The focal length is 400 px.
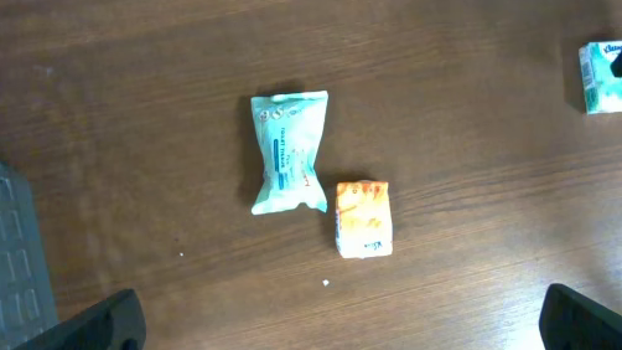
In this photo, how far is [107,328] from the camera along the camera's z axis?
86 mm

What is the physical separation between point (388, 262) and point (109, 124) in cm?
32.9

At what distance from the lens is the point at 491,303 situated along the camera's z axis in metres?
0.419

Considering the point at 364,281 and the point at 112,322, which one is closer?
the point at 112,322

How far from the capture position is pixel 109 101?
0.443 metres

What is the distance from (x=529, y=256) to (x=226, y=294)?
0.328 metres

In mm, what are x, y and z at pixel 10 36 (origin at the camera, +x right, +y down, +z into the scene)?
(-317, -147, 449)

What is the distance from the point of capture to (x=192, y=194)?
435mm

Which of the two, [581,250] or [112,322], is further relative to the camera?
[581,250]

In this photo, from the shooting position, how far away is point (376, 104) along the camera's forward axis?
0.435m

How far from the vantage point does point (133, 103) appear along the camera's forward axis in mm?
442

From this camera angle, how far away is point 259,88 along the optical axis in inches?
17.31

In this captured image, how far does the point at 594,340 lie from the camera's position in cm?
7.2

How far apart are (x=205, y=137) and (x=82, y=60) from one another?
0.508 feet

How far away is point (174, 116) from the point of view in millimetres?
440

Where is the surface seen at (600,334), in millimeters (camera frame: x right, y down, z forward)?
(54, 30, 70)

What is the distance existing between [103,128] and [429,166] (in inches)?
13.74

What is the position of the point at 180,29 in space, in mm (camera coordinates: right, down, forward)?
(-141, -158, 446)

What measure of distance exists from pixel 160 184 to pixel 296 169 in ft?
0.495

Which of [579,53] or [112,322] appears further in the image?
[579,53]

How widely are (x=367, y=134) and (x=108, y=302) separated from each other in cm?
36.7
